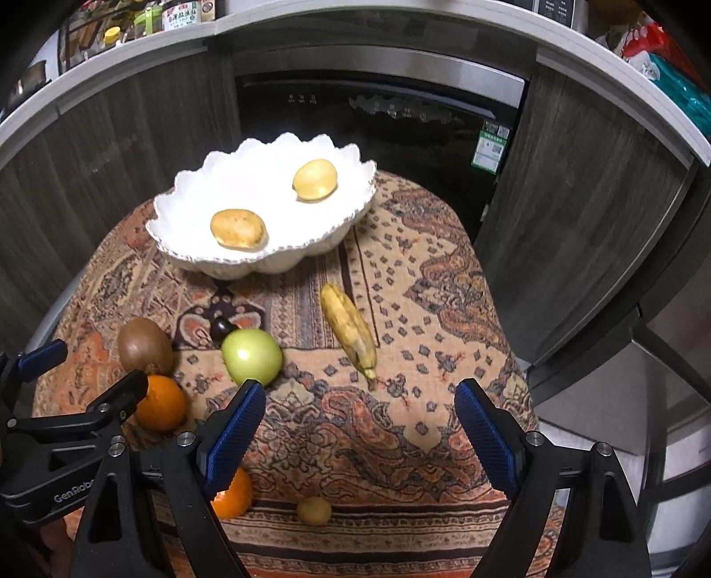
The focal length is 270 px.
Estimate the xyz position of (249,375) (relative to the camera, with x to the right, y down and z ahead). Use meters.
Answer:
(-0.080, 0.051, 0.186)

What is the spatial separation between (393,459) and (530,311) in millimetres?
530

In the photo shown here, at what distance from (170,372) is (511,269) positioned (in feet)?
1.92

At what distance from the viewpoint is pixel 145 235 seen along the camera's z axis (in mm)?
320

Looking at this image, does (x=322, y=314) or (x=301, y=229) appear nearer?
(x=322, y=314)

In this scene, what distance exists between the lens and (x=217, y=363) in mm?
218

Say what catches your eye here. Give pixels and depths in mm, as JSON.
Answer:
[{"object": "cloth-covered table", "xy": [445, 276], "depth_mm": 288}, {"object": "dark appliance", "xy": [400, 120], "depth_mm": 385}, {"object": "small brown fruit", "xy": [314, 510], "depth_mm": 140}, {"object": "white scalloped bowl", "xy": [187, 196], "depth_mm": 306}, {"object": "apple", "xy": [252, 358], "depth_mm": 187}]

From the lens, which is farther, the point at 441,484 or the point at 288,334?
the point at 288,334

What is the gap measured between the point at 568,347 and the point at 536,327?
0.11 meters

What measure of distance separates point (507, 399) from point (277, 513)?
8.19 inches

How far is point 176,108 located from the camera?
37.4 centimetres

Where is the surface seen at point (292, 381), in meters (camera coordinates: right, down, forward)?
(-0.055, 0.062, 0.215)

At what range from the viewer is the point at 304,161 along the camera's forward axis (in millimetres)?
368

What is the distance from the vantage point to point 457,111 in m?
0.33

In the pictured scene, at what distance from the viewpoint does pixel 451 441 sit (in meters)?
0.19

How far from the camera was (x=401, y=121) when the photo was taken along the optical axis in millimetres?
385

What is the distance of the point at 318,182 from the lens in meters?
0.32

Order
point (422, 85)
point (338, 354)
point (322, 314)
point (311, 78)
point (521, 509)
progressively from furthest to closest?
point (311, 78) > point (422, 85) > point (322, 314) > point (338, 354) > point (521, 509)
